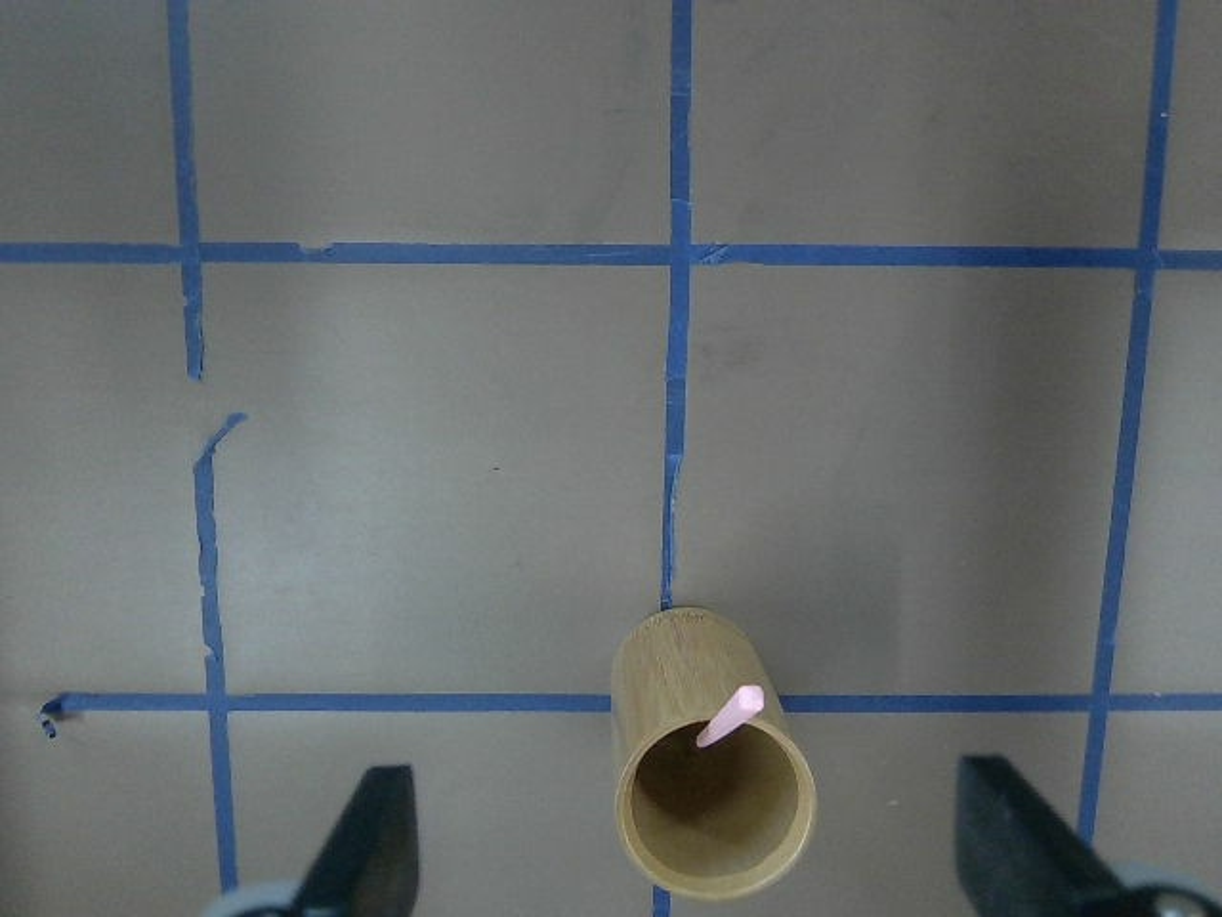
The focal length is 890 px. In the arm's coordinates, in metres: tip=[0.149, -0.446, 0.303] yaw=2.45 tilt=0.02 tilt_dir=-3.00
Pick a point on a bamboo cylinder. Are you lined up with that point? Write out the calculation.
Bamboo cylinder: pixel (715, 822)
Going straight down, the gripper lands at: (632, 512)
Offset right in the picture ≈ 0.032 m
Offset up in the picture ≈ -0.132 m
Picture right, in the arm's axes = (cos(yaw), sin(yaw)) = (cos(2.45), sin(2.45)) = (-0.770, 0.638)
Picture up, in the arm's axes = (-sin(yaw), cos(yaw)) = (-0.638, -0.770)
Move = offset right * picture right + offset up * picture up = 0.032 * (-0.770, 0.638) + (-0.132) * (-0.638, -0.770) = (0.060, 0.122) m
Goal = tip + move = (0.149, -0.446) + (0.060, 0.122) = (0.209, -0.324) m
Length of the move = sqrt(0.060^2 + 0.122^2) = 0.136 m
Lined up (within 0.02 m)? 0.136 >= 0.02, so no
